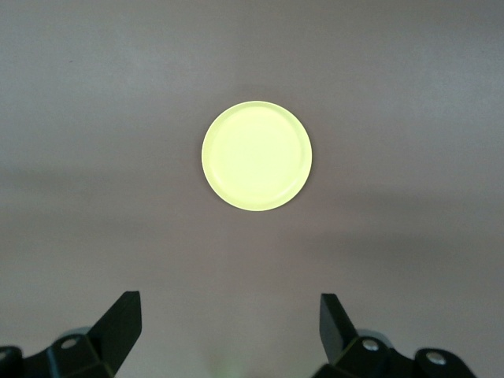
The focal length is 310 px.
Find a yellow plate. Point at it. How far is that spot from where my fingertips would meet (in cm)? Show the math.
Where the fingertips would meet: at (233, 301), depth ≈ 16.4 cm
Yellow plate: at (256, 151), depth ≈ 52.5 cm
Forward = object depth − fingertip depth = 52.5 − 16.4 = 36.1 cm
Right of the fingertips ≈ 1.5 cm
Down from the fingertips ≈ -12.6 cm
Straight-line distance = √(forward² + right² + down²) = √(36.1² + 1.5² + (-12.6)²) = 38.3 cm
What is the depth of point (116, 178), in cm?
54.9
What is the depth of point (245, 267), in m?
0.575
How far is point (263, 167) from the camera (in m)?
0.531
